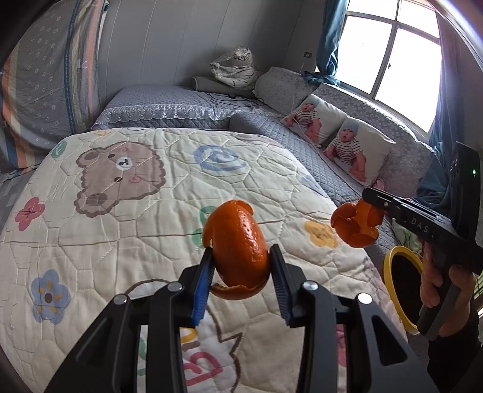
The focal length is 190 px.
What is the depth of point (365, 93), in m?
1.256
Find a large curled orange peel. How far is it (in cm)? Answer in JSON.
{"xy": [235, 236], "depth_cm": 10.7}
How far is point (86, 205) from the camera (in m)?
0.219
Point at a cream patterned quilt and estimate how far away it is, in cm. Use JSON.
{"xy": [109, 217], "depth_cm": 22.0}
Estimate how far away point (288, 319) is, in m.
0.063
